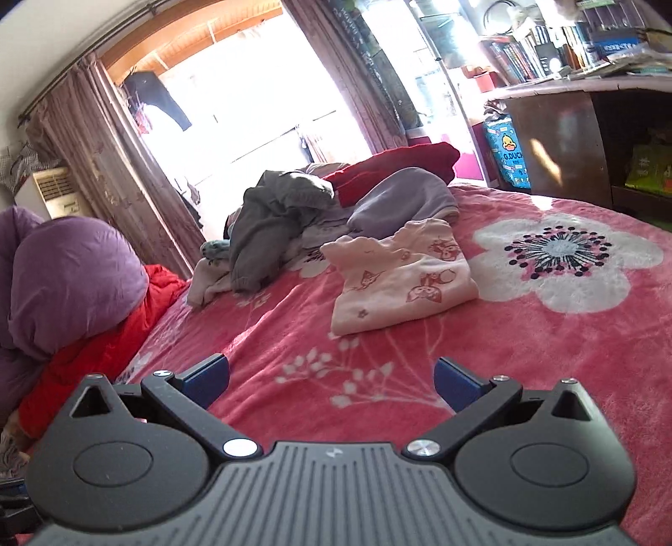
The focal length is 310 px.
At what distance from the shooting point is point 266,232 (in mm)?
655

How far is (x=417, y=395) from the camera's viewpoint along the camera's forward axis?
0.760 feet

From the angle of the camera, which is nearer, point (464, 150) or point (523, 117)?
point (523, 117)

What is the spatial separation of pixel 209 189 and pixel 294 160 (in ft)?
3.323

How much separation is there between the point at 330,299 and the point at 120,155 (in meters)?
2.149

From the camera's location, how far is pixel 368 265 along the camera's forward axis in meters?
0.395

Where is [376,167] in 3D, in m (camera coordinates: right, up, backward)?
(0.101, 0.256, -0.654)

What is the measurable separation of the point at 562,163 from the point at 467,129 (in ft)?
2.458

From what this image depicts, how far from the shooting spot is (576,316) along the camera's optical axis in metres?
0.193

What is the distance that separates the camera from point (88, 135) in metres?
1.595

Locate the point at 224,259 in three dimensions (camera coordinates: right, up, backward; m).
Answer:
(-0.255, 0.056, -0.722)

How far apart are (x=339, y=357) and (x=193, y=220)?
2120 mm

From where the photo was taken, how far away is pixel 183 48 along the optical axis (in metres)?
2.396

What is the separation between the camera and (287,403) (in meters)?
0.290

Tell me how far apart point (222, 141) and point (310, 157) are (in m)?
1.033

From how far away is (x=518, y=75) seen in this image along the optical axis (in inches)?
38.63

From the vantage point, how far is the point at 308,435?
246 millimetres

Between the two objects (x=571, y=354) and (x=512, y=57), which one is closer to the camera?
(x=571, y=354)

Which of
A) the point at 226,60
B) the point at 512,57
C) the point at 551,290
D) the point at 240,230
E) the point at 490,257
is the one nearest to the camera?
the point at 551,290

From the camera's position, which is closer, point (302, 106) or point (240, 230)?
point (240, 230)

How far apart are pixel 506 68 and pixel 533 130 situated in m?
0.551

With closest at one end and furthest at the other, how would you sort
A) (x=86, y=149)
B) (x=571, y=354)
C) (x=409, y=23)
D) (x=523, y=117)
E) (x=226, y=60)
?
1. (x=571, y=354)
2. (x=523, y=117)
3. (x=409, y=23)
4. (x=86, y=149)
5. (x=226, y=60)

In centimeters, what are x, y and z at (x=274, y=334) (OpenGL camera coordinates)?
(-7.5, -6.8, -41.0)
